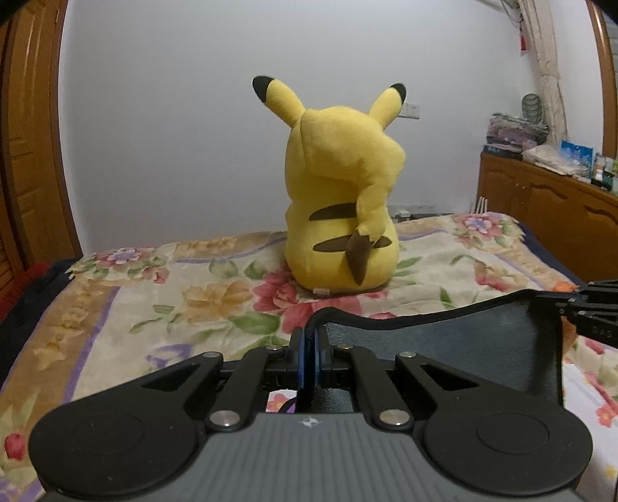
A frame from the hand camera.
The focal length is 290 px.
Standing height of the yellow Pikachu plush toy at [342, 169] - 378 millimetres.
